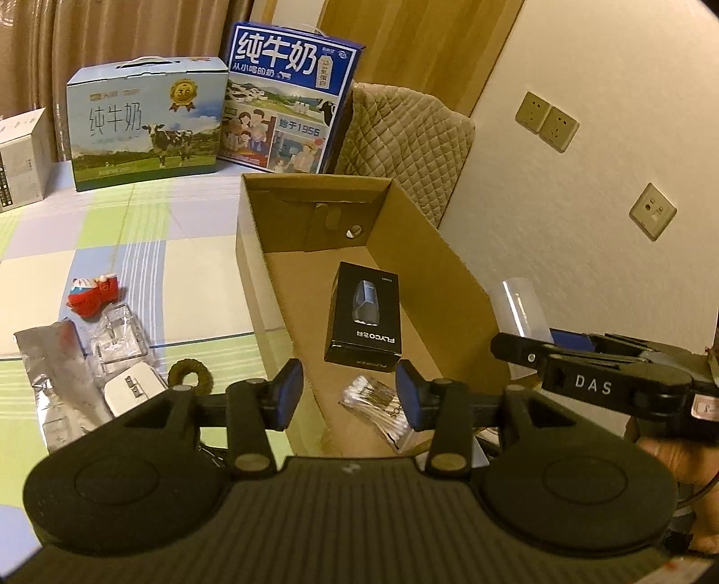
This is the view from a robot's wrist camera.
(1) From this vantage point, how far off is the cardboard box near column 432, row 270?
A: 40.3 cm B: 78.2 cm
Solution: A
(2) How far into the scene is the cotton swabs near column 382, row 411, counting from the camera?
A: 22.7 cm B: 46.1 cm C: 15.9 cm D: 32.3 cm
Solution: D
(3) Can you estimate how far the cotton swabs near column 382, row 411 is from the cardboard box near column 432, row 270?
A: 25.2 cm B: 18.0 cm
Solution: B
